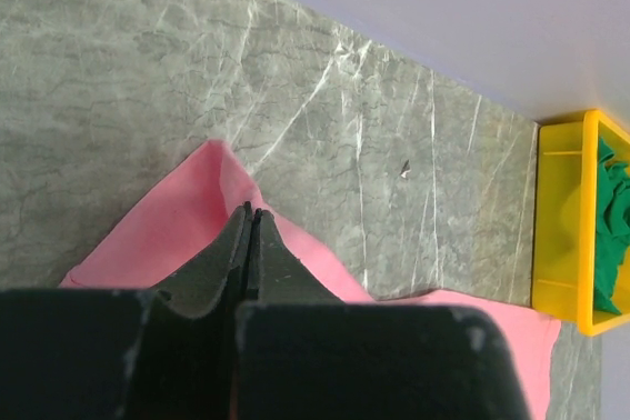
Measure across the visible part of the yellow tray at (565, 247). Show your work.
Physical size ≈ 22.9 cm
Edge pixels: (580, 120), (580, 330)
Apparent size = 330 - 120 = 210 px
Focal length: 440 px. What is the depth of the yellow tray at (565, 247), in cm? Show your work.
Distance = focal length * physical size / apparent size = 440 * 22.9 / 210 = 48.0 cm
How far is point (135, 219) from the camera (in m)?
0.201
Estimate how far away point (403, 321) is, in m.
0.033
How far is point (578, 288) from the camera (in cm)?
46.4
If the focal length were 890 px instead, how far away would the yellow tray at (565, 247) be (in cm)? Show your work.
Distance = focal length * physical size / apparent size = 890 * 22.9 / 210 = 97.1 cm
